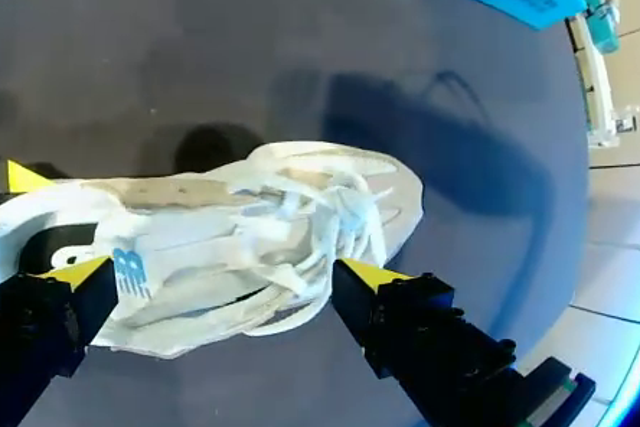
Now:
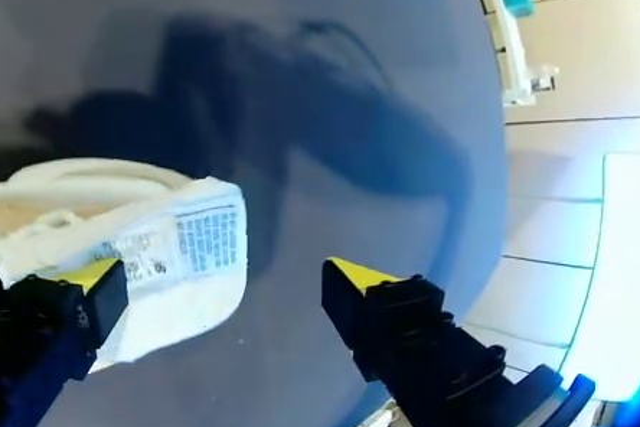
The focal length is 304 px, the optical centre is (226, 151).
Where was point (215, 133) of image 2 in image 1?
[387, 141]
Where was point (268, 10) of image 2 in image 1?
[420, 52]
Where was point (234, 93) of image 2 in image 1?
[399, 113]
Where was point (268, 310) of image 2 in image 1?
hidden
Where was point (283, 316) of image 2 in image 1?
hidden
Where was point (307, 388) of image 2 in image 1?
hidden
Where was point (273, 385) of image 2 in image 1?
hidden
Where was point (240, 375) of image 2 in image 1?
hidden
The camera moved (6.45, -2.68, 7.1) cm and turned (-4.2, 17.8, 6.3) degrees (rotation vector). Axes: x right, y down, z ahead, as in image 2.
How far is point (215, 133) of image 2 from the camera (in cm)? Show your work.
Same point in image 1: (387, 141)
Lens distortion: too large to triangulate
Estimated depth: about 19.4 cm
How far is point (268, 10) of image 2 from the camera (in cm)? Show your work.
Same point in image 1: (420, 52)
Lens distortion: too large to triangulate
Estimated depth: about 21.2 cm
